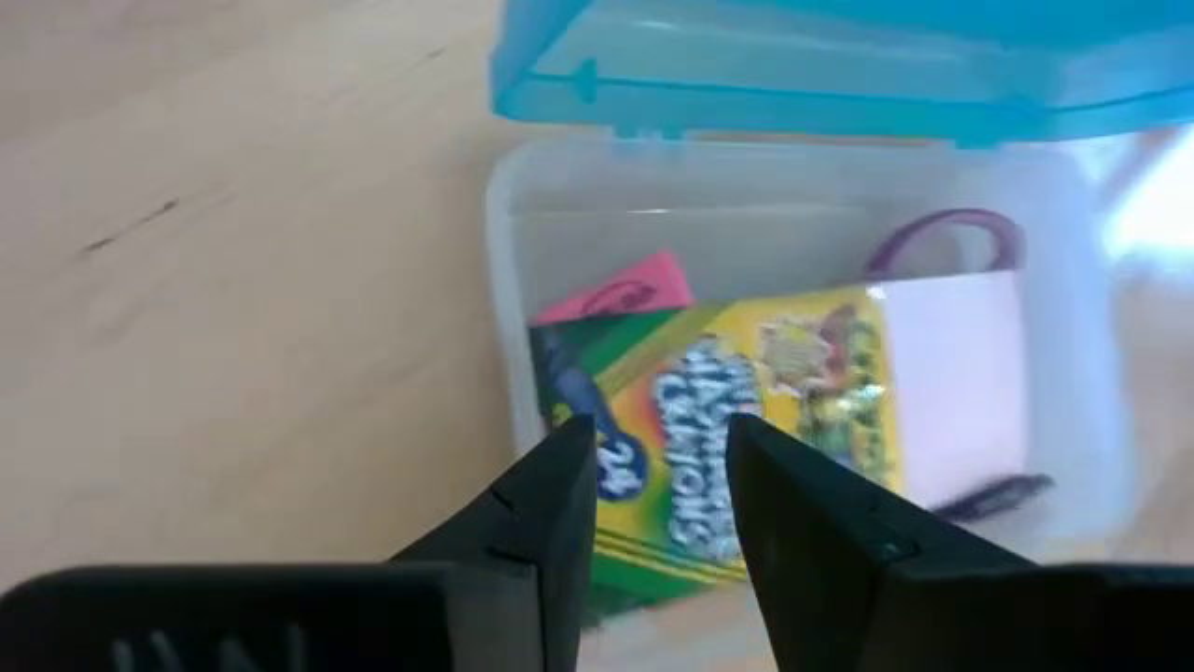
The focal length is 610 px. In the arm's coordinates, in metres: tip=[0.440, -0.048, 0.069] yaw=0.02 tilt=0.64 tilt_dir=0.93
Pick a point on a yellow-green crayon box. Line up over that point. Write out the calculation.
Yellow-green crayon box: at (700, 439)
Spot straight below the gripper: (537, 441)
Offset right in the picture ≈ 0.033 m
Offset up in the picture ≈ 0.001 m
Picture right, in the arm's axes = (cos(yaw), sin(yaw)) = (cos(0.02), sin(0.02)) = (1.000, 0.020)
Picture up, in the arm's axes = (-sin(yaw), cos(yaw)) = (-0.020, 1.000)
Move = offset right × picture right + offset up × picture up = 0.033 × (1.000, 0.020) + 0.001 × (-0.020, 1.000) = (0.033, 0.002) m
New position = tip + move = (0.440, -0.048) + (0.033, 0.002) = (0.473, -0.046) m
Distance to move = √(0.033² + 0.002²) = 0.033 m
Already lined up (within 0.02 m)? 0.033 ≥ 0.02, so no
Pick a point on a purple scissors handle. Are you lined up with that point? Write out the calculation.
Purple scissors handle: at (952, 238)
Spot straight below the gripper: (537, 441)
Offset right in the picture ≈ 0.164 m
Offset up in the picture ≈ 0.077 m
Picture right, in the arm's axes = (cos(yaw), sin(yaw)) = (cos(0.02), sin(0.02)) = (1.000, 0.020)
Picture up, in the arm's axes = (-sin(yaw), cos(yaw)) = (-0.020, 1.000)
Move = offset right × picture right + offset up × picture up = 0.164 × (1.000, 0.020) + 0.077 × (-0.020, 1.000) = (0.162, 0.080) m
New position = tip + move = (0.440, -0.048) + (0.162, 0.080) = (0.602, 0.032) m
Distance to move = √(0.162² + 0.080²) = 0.181 m
Lined up (within 0.02 m)? 0.181 ≥ 0.02, so no
